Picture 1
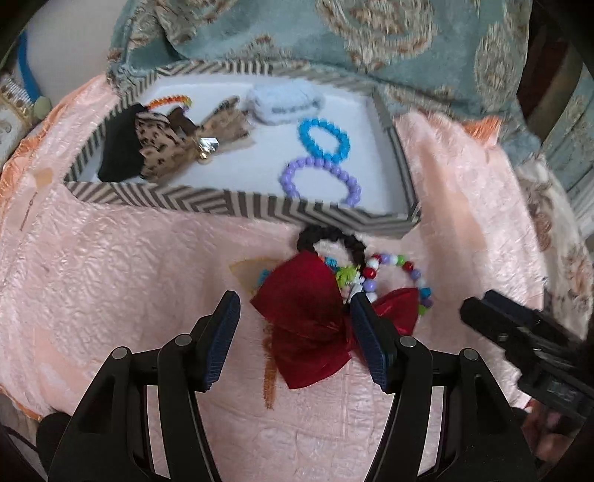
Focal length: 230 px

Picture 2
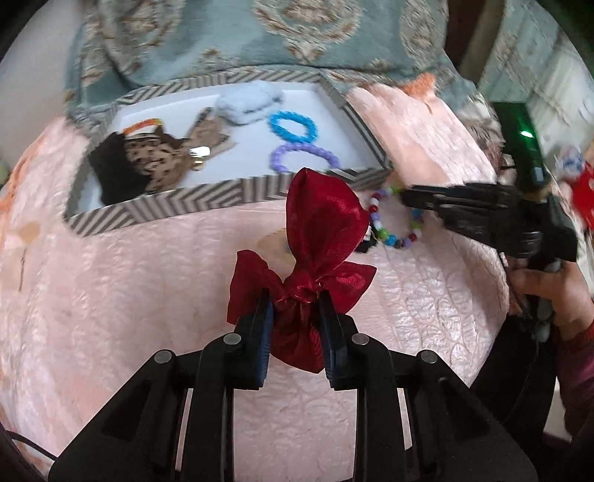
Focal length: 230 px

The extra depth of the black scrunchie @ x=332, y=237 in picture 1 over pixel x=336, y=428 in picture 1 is 6.0 cm.
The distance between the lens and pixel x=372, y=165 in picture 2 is 23.0 cm.
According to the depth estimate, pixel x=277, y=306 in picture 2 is 11.0 cm from the camera.
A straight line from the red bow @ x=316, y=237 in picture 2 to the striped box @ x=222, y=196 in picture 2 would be 10.8 cm long.
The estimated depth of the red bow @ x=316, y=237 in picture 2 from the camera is 10.6 cm.
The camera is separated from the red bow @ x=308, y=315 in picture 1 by 12.3 cm.
